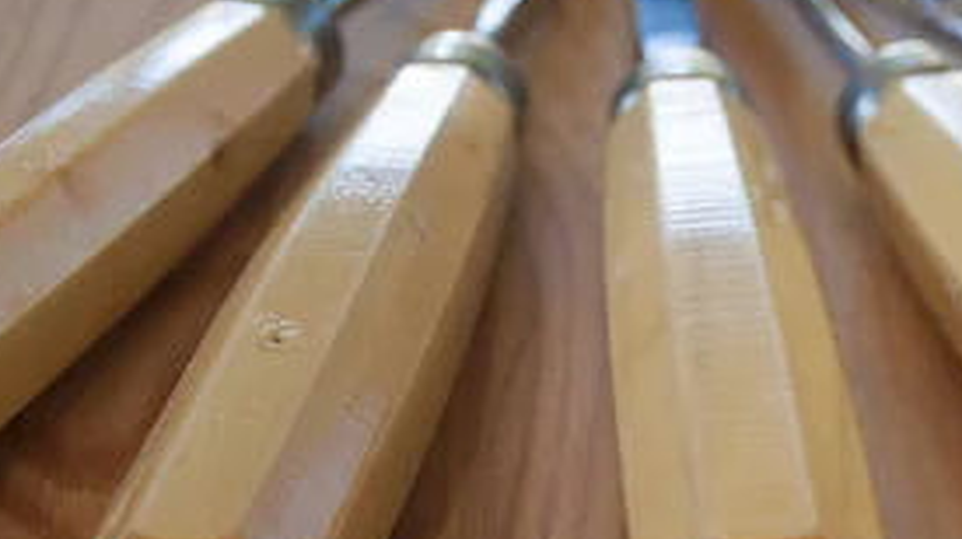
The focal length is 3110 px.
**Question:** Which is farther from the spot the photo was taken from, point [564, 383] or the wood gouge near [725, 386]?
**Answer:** point [564, 383]

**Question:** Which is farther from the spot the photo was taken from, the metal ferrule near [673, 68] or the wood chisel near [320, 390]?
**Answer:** metal ferrule

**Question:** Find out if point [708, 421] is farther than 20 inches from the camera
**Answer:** No.

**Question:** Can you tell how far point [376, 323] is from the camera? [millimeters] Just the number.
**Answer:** 429

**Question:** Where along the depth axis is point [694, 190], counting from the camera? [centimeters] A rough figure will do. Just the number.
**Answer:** 45

